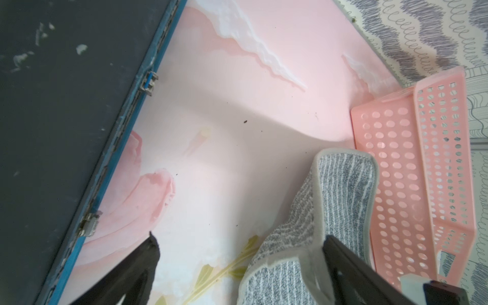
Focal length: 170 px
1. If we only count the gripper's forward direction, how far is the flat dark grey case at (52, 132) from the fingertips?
2.0 cm
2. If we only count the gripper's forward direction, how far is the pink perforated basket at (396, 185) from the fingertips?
14.1 cm
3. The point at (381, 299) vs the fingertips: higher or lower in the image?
lower
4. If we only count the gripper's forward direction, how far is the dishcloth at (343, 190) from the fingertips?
12.3 cm
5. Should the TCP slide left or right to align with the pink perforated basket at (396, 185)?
right
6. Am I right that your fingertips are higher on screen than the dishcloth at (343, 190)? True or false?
false
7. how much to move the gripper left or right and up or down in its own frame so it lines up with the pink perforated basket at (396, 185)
right by 23.0 cm / down by 7.1 cm
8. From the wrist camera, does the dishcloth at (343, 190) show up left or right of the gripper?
right
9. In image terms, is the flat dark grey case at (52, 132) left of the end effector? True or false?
true
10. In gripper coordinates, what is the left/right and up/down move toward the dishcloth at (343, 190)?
right by 14.0 cm / down by 6.6 cm
